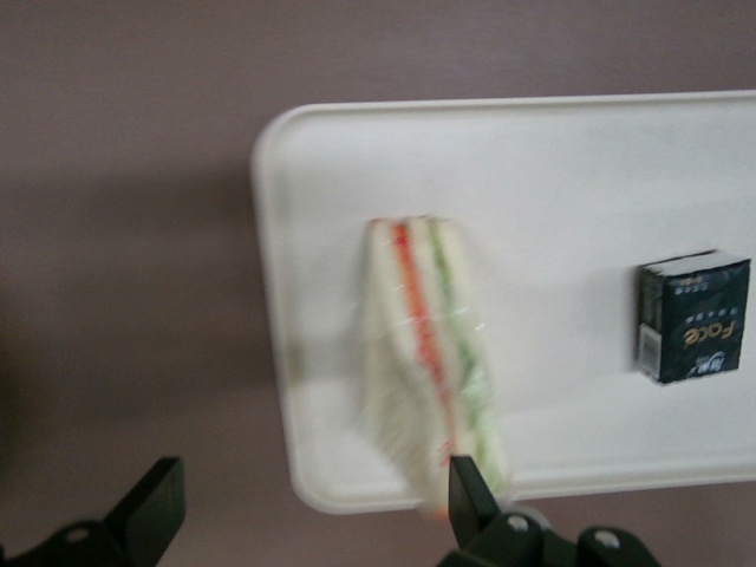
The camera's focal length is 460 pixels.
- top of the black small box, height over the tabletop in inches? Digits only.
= 1.0
